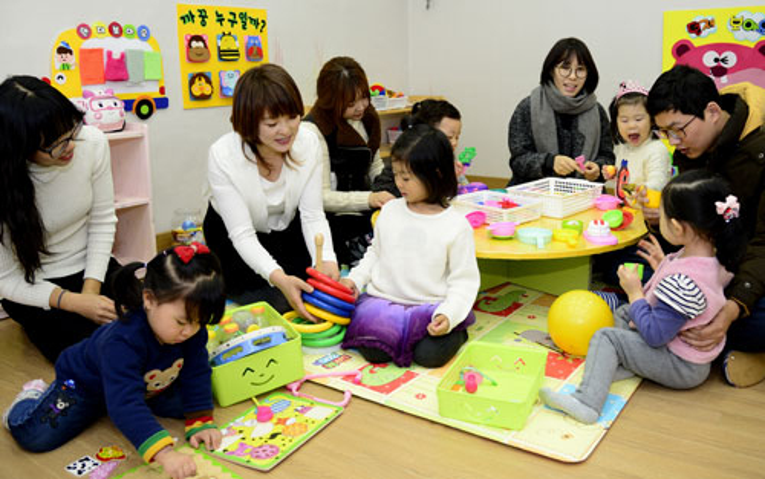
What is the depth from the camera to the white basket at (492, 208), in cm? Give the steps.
Opposite edges: (452, 204), (541, 206)
Real size across the view ~ 34.3 cm
Size in pixels = sqrt((541 - 452)**2 + (206 - 204)**2) = 89 px
Focal length ~ 670 px
Depth = focal length * real size / size in pixels = 670 * 34.3 / 89 = 258.2 cm
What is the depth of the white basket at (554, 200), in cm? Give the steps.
Opposite edges: (507, 191), (602, 191)
Real size across the view ~ 38.9 cm
Size in pixels = 602 - 507 = 95 px
Depth = focal length * real size / size in pixels = 670 * 38.9 / 95 = 274.3 cm
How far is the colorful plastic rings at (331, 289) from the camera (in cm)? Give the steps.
Opposite edges: (307, 281), (355, 300)
Real size across the view ~ 17.3 cm
Size in pixels = sqrt((355 - 307)**2 + (300 - 281)**2) = 52 px
Depth = focal length * real size / size in pixels = 670 * 17.3 / 52 = 222.9 cm
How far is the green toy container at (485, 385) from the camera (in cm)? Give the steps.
Opposite edges: (438, 383), (538, 400)
Real size across the view ~ 30.2 cm
Size in pixels = sqrt((538 - 438)**2 + (400 - 383)**2) = 101 px
Depth = focal length * real size / size in pixels = 670 * 30.2 / 101 = 200.3 cm
